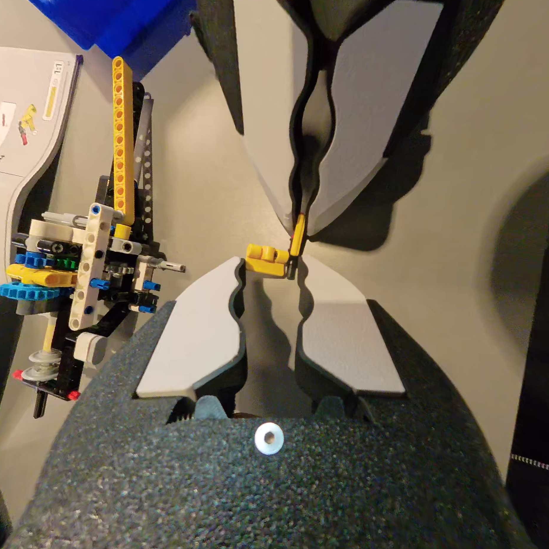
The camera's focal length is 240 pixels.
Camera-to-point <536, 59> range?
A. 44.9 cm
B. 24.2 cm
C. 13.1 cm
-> C
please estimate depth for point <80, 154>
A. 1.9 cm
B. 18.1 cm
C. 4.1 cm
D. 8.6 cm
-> B
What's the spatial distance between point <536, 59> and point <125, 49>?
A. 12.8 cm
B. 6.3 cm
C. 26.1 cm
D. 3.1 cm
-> C
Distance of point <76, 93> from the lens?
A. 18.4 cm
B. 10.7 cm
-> A
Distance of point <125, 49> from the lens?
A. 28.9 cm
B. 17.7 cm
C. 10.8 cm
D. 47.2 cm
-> B
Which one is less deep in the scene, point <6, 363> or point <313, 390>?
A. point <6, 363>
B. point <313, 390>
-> B
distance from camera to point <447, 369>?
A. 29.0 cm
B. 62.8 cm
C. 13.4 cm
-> C
